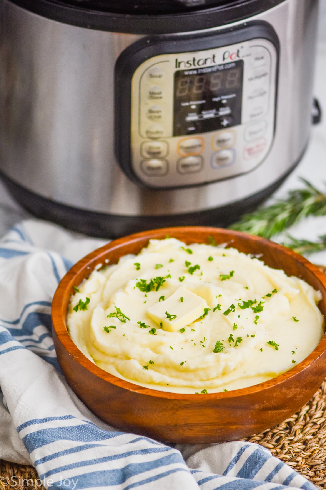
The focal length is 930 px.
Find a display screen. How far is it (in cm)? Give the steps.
Position in the image: (207, 98)
Edges: (173, 128), (243, 66)
Apparent size = √((243 − 173)² + (128 − 66)²) = 94 px
Actual size ≈ 7.3 cm
Distance = focal length × actual size / apparent size = 930 × 7.3 / 94 = 72.2 cm
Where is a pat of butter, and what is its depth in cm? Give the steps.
Position in the image: (178, 310)
Edges: (152, 318), (205, 301)
Apparent size = √((205 − 152)² + (318 − 301)²) = 56 px
Actual size ≈ 3.7 cm
Distance = focal length × actual size / apparent size = 930 × 3.7 / 56 = 61.4 cm
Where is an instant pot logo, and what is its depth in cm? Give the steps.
Position in the image: (207, 59)
Edges: (175, 65), (239, 54)
Apparent size = √((239 − 175)² + (65 − 54)²) = 65 px
Actual size ≈ 5.0 cm
Distance = focal length × actual size / apparent size = 930 × 5.0 / 65 = 71.5 cm
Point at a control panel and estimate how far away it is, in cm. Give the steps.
Position in the image: (203, 114)
Edges: (131, 166), (276, 58)
Apparent size = √((276 − 131)² + (166 − 58)²) = 181 px
Actual size ≈ 14.4 cm
Distance = focal length × actual size / apparent size = 930 × 14.4 / 181 = 74.0 cm
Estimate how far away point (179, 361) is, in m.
0.601
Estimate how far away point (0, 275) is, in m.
0.730
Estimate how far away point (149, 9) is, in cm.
69.4
